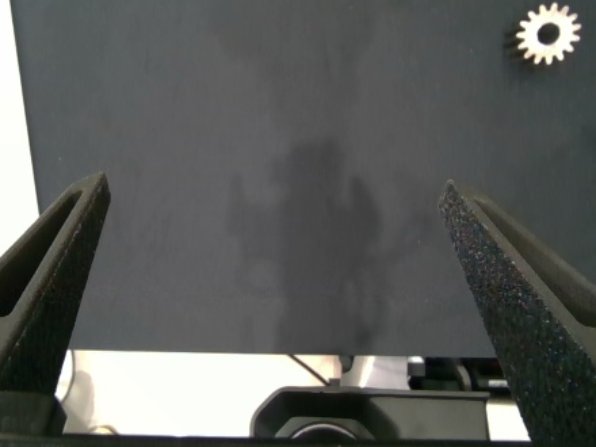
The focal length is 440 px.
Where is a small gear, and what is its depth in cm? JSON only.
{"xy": [550, 27], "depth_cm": 32.4}
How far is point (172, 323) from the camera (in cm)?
42.9
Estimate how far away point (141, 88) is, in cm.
39.9
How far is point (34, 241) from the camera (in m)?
0.10
